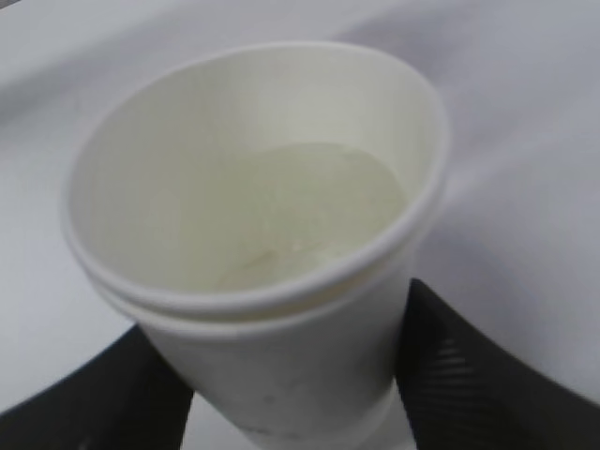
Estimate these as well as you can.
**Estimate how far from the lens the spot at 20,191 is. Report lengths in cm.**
It's about 28.5 centimetres away.

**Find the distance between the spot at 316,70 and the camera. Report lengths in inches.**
Roughly 4.1 inches from the viewpoint.

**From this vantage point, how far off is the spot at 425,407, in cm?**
I'd estimate 9.7 centimetres.

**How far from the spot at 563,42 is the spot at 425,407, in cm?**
I'd say 23.8 centimetres.

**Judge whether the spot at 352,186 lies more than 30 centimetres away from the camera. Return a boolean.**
False

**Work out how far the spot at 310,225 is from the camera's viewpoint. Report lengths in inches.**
I'd say 5.4 inches.

